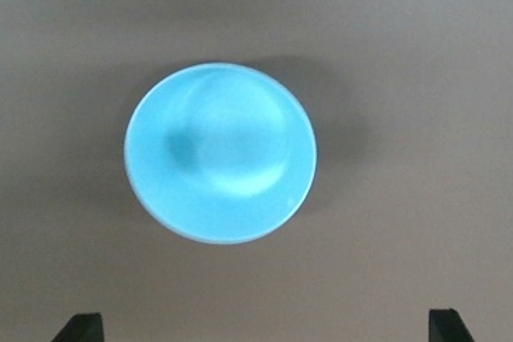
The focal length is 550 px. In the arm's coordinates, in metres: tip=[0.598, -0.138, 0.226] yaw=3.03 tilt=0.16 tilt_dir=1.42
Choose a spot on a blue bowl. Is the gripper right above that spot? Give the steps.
Blue bowl: pixel (219, 148)
Where the gripper would land: (285, 120)
Error right in the picture ≈ -0.048 m
Error up in the picture ≈ -0.023 m
Picture right, in the arm's axes = (cos(yaw), sin(yaw)) = (cos(3.03), sin(3.03)) = (-0.994, 0.111)
Picture up, in the arm's axes = (-sin(yaw), cos(yaw)) = (-0.111, -0.994)
Move = error right × picture right + error up × picture up = -0.048 × (-0.994, 0.111) + (-0.023) × (-0.111, -0.994) = (0.050, 0.018) m
Target = tip + move = (0.598, -0.138) + (0.050, 0.018) = (0.648, -0.120) m
Length of the move = √(0.050² + 0.018²) = 0.053 m
Lined up (within 0.02 m)? 0.053 ≥ 0.02, so no
